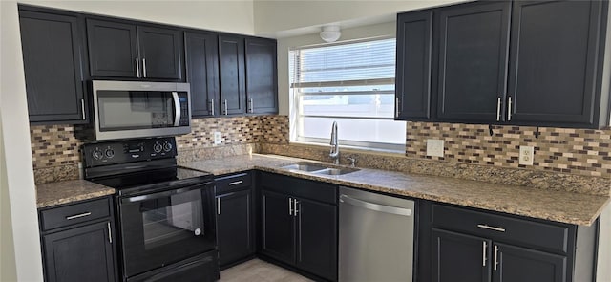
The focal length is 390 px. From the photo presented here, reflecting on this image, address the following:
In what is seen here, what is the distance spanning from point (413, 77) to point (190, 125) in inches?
69.5

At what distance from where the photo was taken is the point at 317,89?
3.75 m

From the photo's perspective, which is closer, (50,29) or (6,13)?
(6,13)

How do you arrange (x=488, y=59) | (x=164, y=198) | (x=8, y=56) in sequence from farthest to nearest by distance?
(x=164, y=198) → (x=488, y=59) → (x=8, y=56)

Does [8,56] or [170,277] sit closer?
[8,56]

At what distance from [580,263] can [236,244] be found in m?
2.38

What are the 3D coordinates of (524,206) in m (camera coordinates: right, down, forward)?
(1.12, 0.34, 2.02)

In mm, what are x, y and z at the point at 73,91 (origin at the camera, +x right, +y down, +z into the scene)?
(-1534, -329, 2611)

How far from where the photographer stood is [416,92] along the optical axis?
2641mm

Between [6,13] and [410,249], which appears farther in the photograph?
[410,249]

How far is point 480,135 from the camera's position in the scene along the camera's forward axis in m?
2.68

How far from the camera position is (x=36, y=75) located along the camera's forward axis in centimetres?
246

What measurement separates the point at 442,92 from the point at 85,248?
7.99ft

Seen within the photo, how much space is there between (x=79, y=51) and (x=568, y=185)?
3.19m

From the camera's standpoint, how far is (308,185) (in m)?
2.96

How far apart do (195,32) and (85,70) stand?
36.4 inches

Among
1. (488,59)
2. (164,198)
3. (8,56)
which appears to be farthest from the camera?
(164,198)

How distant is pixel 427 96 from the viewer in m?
2.59

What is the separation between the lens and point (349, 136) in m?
3.55

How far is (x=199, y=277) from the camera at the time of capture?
118 inches

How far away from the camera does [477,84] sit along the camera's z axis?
2363 millimetres

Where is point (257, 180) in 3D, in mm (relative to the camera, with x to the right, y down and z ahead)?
(-412, 334, 3367)

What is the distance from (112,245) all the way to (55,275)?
1.11 feet
